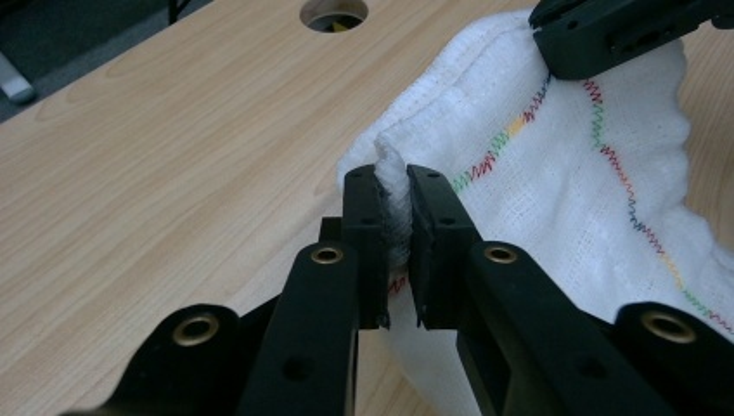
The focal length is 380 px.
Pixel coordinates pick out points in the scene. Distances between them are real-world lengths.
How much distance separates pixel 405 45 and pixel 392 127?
17.2 centimetres

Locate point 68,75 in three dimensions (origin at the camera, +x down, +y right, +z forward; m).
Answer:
(-0.446, -1.003, 1.250)

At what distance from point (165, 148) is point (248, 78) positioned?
0.067 meters

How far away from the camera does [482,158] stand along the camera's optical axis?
11.0 cm

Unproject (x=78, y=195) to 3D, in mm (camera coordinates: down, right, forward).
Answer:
(-7, -150, 194)

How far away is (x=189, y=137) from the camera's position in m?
0.213

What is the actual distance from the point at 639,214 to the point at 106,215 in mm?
242

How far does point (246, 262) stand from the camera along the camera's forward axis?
172 millimetres

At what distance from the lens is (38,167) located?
0.204 meters

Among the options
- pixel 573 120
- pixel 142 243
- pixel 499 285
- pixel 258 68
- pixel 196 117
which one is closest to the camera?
pixel 499 285

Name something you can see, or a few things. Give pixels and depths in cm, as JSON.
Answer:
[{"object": "cloth", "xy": [554, 163], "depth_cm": 12.6}]

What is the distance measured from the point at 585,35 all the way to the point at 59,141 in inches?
10.32

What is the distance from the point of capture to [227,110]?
0.732 feet

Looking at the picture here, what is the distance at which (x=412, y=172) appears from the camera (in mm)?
96

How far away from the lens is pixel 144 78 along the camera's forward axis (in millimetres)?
240

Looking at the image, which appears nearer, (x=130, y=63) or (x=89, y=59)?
(x=130, y=63)

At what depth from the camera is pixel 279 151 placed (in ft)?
0.675

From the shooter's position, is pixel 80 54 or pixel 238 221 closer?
pixel 238 221
